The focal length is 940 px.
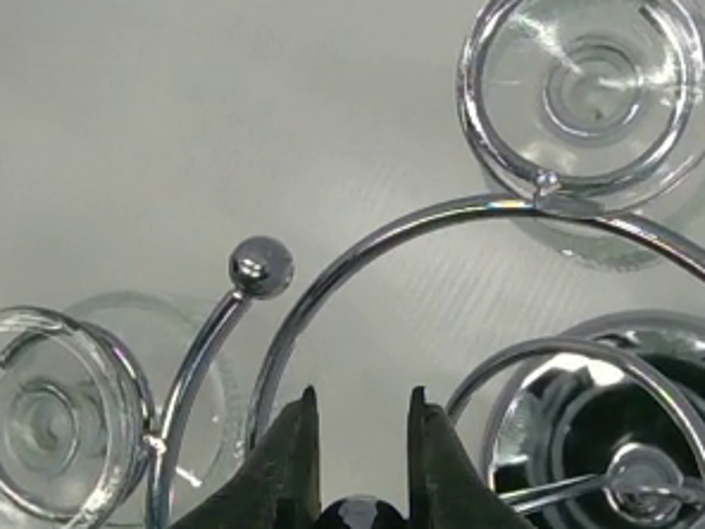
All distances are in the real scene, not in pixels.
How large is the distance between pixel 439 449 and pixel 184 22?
0.454 m

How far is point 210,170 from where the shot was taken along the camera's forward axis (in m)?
0.510

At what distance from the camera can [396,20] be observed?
0.481m

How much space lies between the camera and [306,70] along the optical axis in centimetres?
49.7

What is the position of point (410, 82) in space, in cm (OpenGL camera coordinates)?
(3.0, 9.1, -47.3)

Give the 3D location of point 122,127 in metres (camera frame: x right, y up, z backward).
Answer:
(-0.129, 0.077, -0.537)

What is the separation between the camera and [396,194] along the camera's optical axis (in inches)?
18.38

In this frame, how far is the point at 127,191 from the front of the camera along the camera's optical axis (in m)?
0.529

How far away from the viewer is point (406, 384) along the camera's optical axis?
44.8 cm

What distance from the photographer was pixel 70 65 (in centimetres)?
55.7

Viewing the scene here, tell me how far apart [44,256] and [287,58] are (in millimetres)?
181

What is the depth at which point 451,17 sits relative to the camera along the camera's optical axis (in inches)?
18.48

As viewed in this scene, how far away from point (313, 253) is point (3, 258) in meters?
0.198

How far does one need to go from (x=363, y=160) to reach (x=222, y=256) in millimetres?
91

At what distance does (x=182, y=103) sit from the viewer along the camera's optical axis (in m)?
0.524

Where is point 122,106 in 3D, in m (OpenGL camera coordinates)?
(-0.129, 0.089, -0.539)
